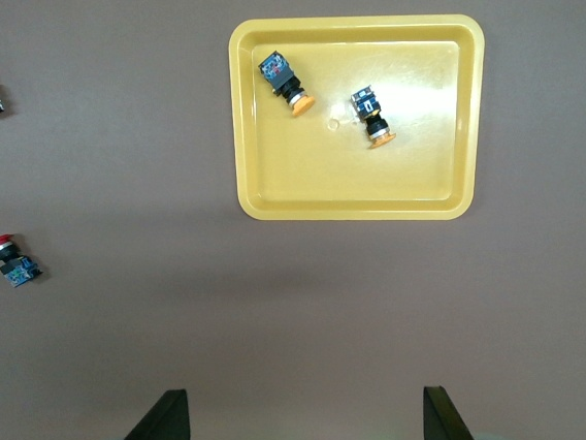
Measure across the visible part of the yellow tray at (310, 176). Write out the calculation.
True size ≈ 33.4 cm
Edges: (233, 118), (479, 116)
Size in the image = √((479 − 233)² + (118 − 116)²) = 246 px
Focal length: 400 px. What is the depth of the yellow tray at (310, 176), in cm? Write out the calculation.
Depth = focal length × true size / size in the image = 400 × 33.4 / 246 = 54.3 cm
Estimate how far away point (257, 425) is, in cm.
69.6
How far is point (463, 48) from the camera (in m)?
0.523
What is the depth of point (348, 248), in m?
0.609
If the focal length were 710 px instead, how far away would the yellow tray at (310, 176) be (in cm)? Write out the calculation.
Depth = focal length × true size / size in the image = 710 × 33.4 / 246 = 96.4 cm
